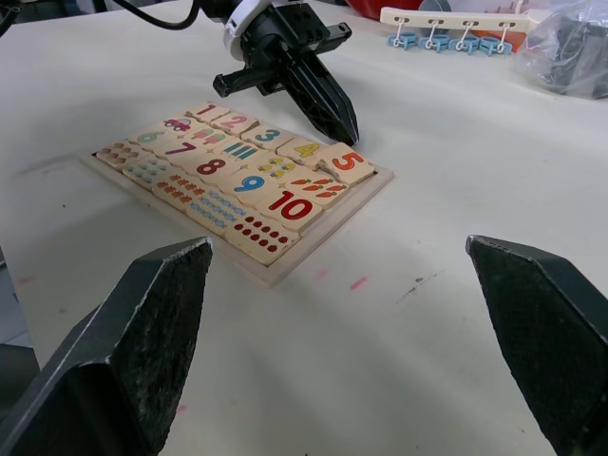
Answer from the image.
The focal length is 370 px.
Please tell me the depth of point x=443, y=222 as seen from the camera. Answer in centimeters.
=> 22.2
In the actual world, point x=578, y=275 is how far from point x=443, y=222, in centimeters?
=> 15.6
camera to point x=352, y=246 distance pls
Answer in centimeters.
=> 20.9
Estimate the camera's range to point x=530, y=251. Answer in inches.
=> 3.2
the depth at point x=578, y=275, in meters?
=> 0.070
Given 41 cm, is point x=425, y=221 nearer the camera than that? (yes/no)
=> Yes.
